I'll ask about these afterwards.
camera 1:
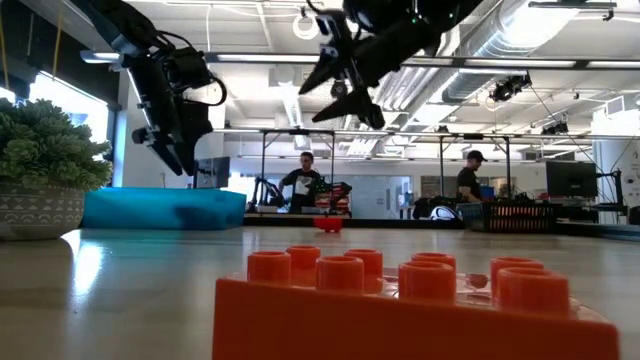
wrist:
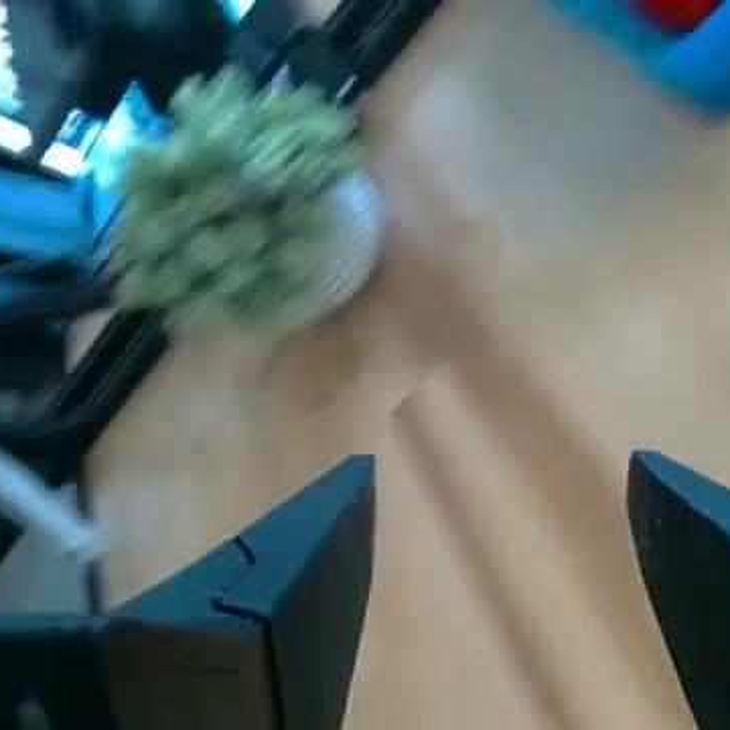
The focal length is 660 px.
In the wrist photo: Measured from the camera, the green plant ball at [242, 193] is 0.322 m away.
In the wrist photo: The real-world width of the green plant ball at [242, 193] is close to 0.107 m.
